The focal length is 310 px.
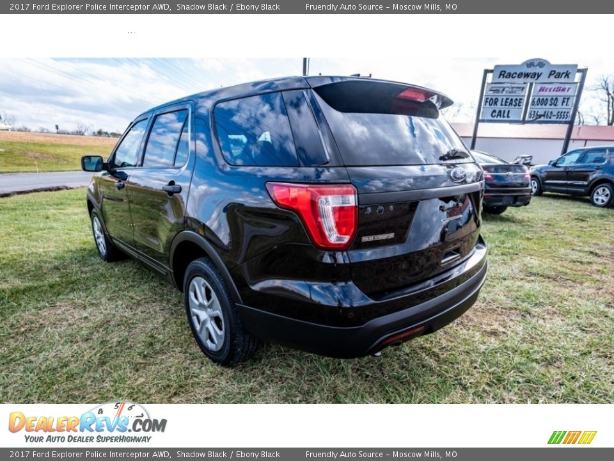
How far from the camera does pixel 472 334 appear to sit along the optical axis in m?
2.48

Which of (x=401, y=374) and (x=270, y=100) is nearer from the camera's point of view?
(x=270, y=100)

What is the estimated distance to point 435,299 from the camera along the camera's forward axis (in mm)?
1719

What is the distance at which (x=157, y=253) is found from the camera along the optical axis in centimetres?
261

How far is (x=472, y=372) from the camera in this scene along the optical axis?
6.82 feet

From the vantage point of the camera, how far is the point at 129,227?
3.03 meters

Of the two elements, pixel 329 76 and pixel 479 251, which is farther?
pixel 479 251

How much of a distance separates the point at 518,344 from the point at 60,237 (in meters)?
6.20

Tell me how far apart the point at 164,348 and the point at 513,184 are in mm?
6591

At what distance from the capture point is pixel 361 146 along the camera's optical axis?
1.58 meters

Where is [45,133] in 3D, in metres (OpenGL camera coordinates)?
(-25.02, 9.28, -29.95)

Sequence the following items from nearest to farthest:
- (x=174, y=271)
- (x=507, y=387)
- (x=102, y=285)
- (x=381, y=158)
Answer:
(x=381, y=158) → (x=507, y=387) → (x=174, y=271) → (x=102, y=285)

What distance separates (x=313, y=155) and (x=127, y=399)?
182 cm

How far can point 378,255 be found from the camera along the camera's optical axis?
150 centimetres

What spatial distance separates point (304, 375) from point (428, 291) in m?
0.99

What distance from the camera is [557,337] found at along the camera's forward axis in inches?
95.7

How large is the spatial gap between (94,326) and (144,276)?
100 cm

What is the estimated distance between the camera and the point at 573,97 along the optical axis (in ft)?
45.9

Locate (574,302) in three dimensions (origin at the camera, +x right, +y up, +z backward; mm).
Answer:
(2526, -679, -2951)

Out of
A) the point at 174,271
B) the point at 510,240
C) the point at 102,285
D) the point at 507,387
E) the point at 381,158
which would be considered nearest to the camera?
the point at 381,158

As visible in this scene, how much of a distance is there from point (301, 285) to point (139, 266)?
123 inches

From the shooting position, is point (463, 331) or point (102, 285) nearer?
point (463, 331)

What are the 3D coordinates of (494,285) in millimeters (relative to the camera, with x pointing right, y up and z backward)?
(1986, -581, -3320)
